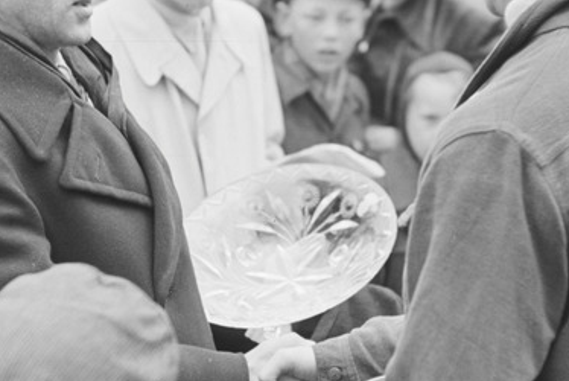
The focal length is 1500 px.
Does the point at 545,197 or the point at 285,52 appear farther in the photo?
the point at 285,52

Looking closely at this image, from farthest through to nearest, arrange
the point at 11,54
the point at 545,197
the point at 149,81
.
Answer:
the point at 149,81
the point at 11,54
the point at 545,197

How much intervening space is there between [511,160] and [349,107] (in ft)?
11.3

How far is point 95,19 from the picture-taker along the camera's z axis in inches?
188

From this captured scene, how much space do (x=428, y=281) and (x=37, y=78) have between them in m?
1.08

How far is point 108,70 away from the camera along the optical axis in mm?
3377

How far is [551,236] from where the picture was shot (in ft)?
7.38

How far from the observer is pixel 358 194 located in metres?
3.51

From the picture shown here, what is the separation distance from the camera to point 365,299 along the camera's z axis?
3.63 meters

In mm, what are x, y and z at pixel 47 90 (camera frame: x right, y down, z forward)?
(-471, -199, 3021)

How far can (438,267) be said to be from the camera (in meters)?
2.28

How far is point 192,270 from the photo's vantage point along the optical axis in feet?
10.5

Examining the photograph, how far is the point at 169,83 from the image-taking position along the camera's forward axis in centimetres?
461

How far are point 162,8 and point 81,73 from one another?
1489mm

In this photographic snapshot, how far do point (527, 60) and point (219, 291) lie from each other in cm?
131

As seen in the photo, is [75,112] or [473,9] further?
[473,9]

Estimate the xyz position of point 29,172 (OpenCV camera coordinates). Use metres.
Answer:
(-0.50, -0.03, 2.96)

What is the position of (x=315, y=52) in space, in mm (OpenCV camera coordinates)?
(116, -514, 5610)

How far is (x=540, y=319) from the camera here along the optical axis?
227 centimetres

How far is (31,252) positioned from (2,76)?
37cm

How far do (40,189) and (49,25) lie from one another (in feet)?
1.19

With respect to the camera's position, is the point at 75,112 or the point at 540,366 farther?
the point at 75,112

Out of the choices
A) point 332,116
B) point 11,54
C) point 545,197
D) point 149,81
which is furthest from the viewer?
point 332,116
